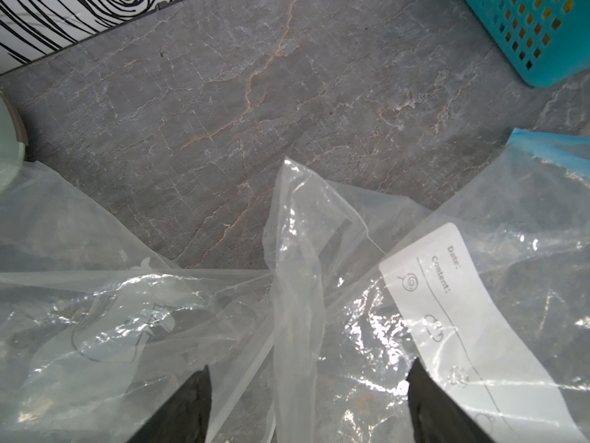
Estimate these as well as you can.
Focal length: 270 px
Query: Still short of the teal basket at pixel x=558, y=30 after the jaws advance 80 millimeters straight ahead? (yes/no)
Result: yes
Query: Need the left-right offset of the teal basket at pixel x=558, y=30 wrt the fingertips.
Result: 18.2 centimeters to the right
